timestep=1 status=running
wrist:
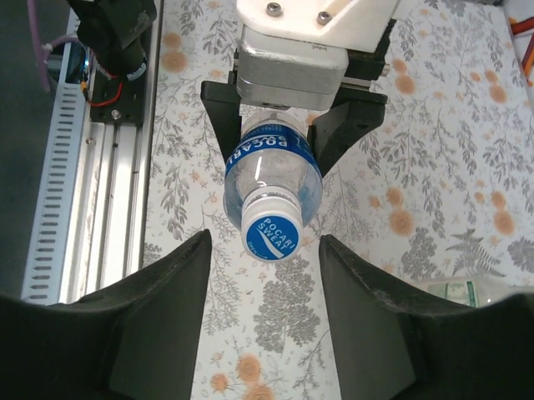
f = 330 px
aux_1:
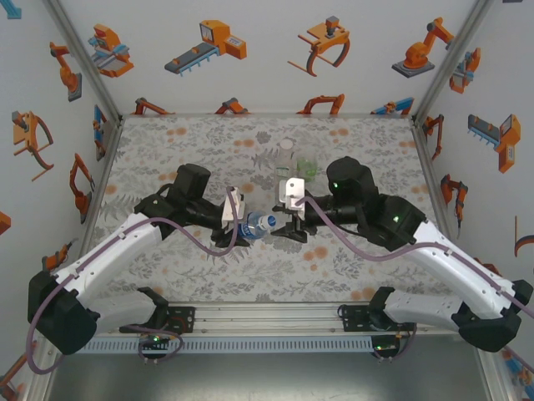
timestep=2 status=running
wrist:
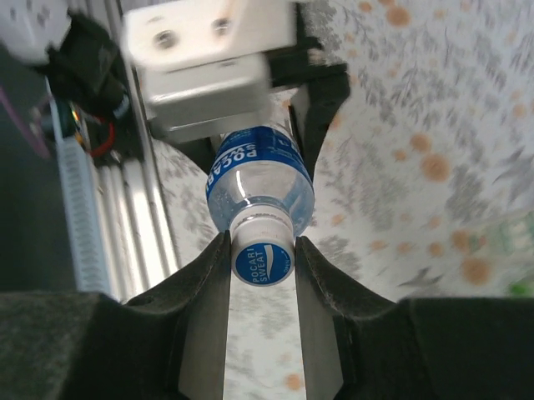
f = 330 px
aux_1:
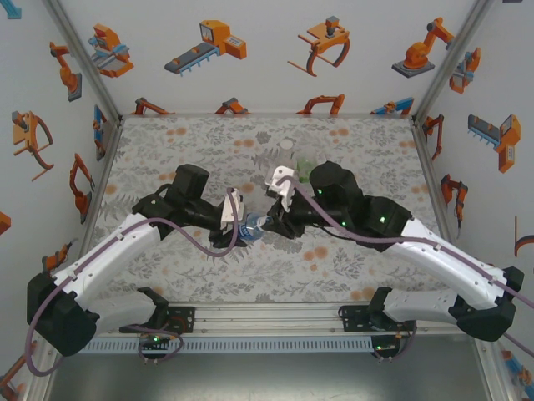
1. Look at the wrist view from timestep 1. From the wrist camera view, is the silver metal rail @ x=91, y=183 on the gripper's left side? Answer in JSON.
{"result": true}
